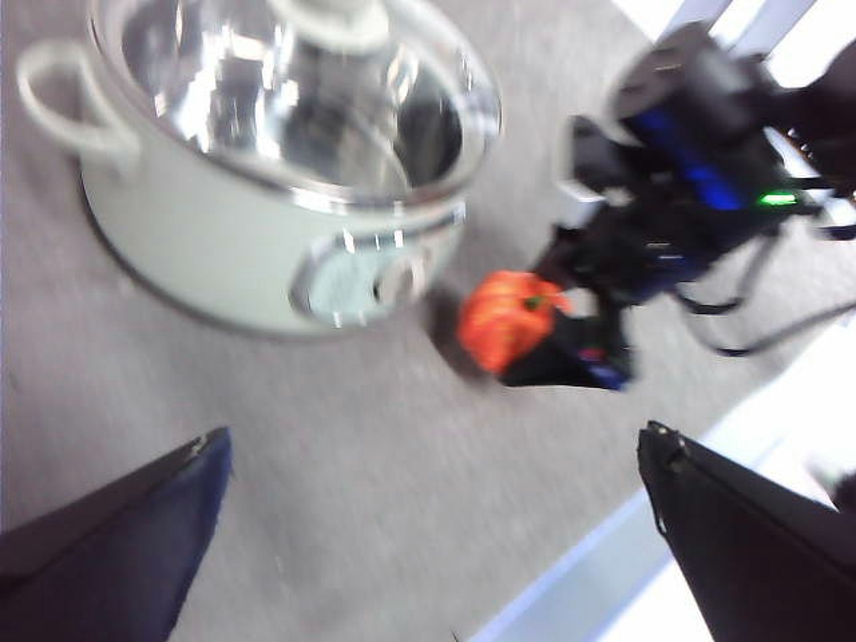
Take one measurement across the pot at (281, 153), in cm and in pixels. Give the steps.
Actual span ≈ 23.8 cm
Edge pixels: (82, 166), (479, 166)
Span in pixels = 479 - 82 = 397 px
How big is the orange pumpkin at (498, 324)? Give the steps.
Actual span ≈ 7.0 cm
Edge pixels: (471, 352), (544, 279)
Span in pixels = √((544 - 471)² + (352 - 279)²) = 103 px
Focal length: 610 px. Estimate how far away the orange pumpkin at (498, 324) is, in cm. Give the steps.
Depth = focal length · actual span / span in pixels = 610 · 7.0 / 103 = 41.5 cm
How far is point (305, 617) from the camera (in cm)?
32.6
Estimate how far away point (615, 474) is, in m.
0.457
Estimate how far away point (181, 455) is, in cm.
11.3
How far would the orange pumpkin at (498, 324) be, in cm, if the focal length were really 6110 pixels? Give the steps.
Depth = focal length · actual span / span in pixels = 6110 · 7.0 / 103 = 415.2 cm
